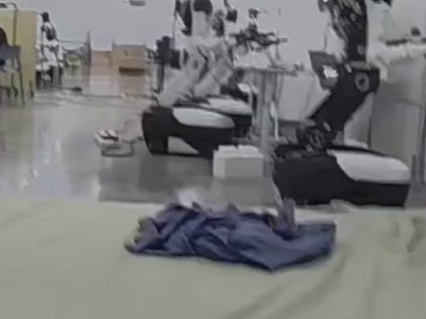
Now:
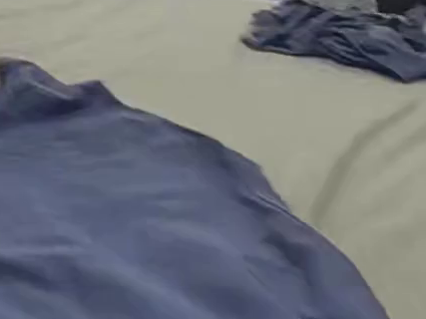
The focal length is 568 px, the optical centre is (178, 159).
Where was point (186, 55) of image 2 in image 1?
[74, 262]
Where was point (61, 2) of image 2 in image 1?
out of view
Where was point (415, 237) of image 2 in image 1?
out of view
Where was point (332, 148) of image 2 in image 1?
out of view
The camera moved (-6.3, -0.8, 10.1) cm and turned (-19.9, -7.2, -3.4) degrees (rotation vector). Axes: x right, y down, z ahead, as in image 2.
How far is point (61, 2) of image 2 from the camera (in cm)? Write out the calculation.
Same point in image 1: out of view, so can't triangulate
Depth by eye: about 99.0 cm
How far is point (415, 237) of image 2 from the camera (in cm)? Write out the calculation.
Same point in image 1: out of view, so can't triangulate
Depth by eye: about 45.8 cm
